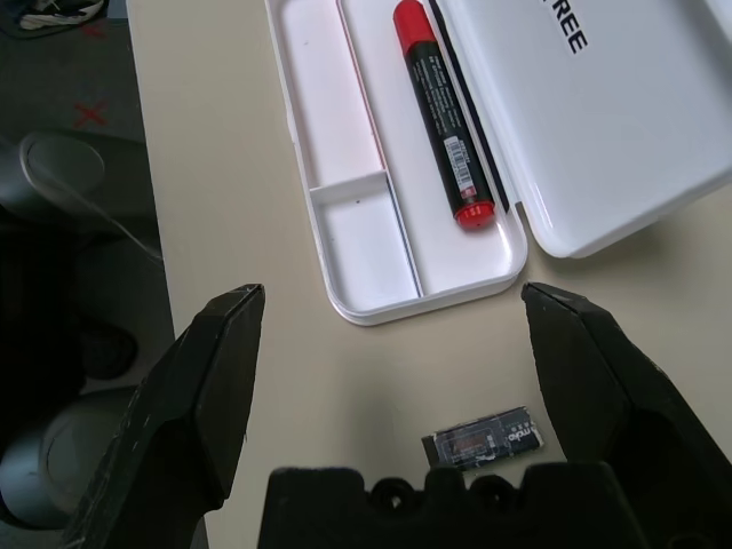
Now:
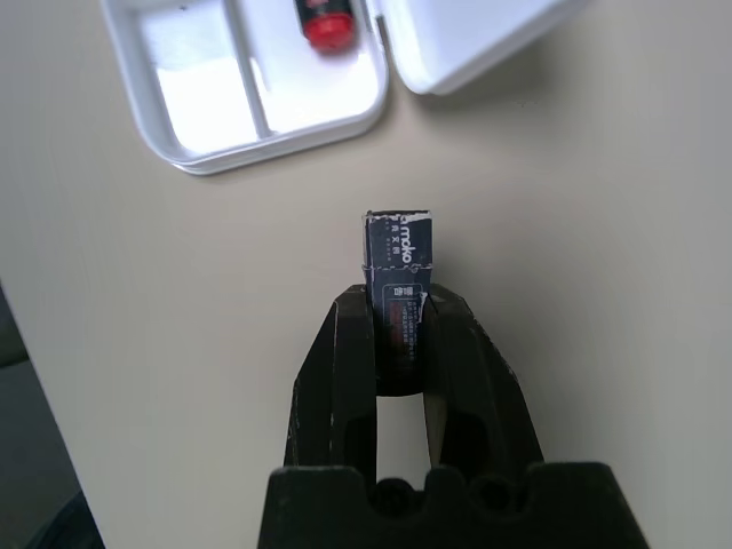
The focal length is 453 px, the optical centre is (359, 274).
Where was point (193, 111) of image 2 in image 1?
[363, 275]
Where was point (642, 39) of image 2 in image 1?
out of view
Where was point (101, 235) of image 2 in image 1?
[277, 375]
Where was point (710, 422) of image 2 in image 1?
out of view
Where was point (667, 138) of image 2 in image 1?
out of view
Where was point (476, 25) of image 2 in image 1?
[608, 207]
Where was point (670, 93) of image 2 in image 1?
out of view
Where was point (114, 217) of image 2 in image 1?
[290, 361]
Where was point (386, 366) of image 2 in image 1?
hidden
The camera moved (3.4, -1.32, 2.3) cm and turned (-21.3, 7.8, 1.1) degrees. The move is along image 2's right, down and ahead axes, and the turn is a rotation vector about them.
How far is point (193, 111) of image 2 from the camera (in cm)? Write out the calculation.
Same point in image 1: (363, 275)
Lens distortion: small
Corrected for the turn = (363, 275) rotated by (21.3, -7.8, -1.1) degrees = (297, 98)
Parallax in x = 297 - 193 = 104 px
Pixels from centre = 297 - 359 = -62 px
Depth = (focal length × move right - pixels from centre × move ahead) / parallax = (453 × 3.4 - (-62) × 2.3) / 104 = (1540.2 - (-142.6)) / 104 = 1682.8 / 104 = 16.2 cm
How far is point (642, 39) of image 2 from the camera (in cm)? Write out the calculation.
Same point in image 1: out of view, so can't triangulate
Depth by eye ≈ 17.0 cm
